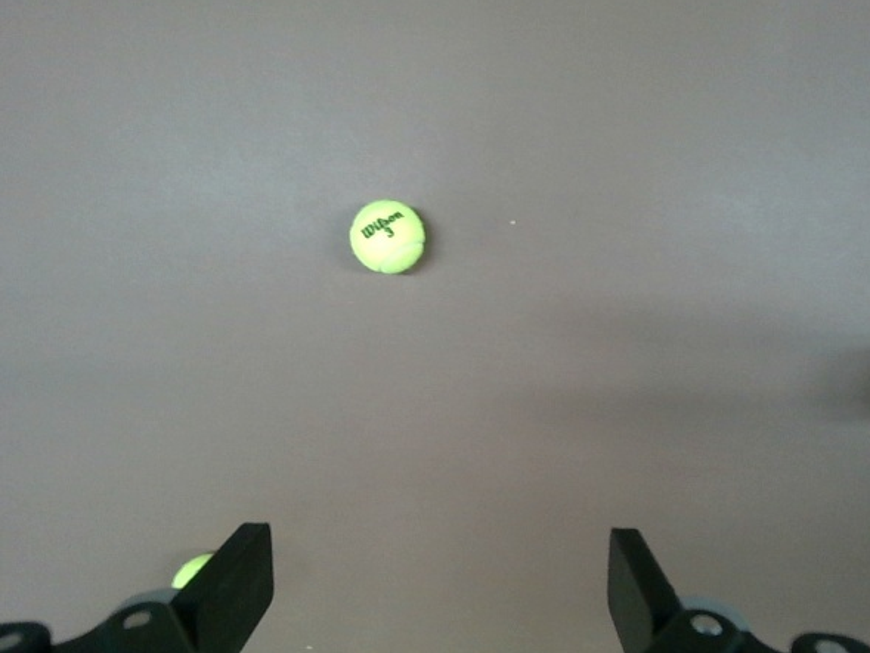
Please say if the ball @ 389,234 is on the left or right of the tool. left
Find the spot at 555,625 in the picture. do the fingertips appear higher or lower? higher
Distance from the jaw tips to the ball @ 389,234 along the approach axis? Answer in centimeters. 37.3
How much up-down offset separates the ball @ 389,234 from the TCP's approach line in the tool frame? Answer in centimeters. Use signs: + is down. -13.0
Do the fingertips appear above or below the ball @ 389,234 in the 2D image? below
